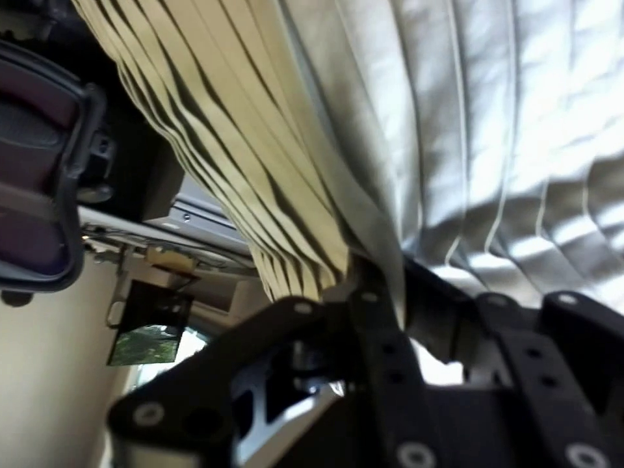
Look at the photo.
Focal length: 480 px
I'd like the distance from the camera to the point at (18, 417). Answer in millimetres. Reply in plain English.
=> The z-distance from the camera to the point at (18, 417) is 2918 millimetres.
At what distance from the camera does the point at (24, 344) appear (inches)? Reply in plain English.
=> The camera sees the point at (24, 344) at a depth of 114.8 inches.
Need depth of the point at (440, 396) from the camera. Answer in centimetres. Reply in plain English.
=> From where the picture was taken, the point at (440, 396) is about 9.4 centimetres away.
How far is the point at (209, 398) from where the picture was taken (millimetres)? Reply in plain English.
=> The point at (209, 398) lies at roughly 88 millimetres from the camera.
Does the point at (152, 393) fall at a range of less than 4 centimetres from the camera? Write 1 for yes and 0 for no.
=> 0
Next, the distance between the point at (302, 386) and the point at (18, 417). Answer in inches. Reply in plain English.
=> The estimated distance from the point at (18, 417) to the point at (302, 386) is 139.2 inches.
